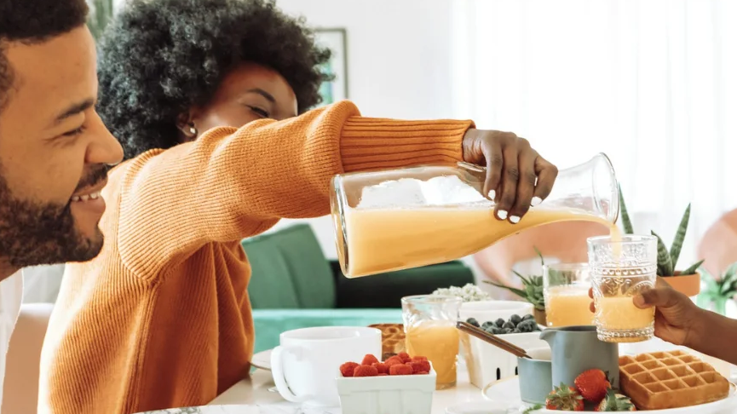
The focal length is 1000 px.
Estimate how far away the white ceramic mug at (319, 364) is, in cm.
129.6
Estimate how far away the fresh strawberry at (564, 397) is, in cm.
122.6
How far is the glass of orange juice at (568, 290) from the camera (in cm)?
154.0
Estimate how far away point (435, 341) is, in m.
1.568
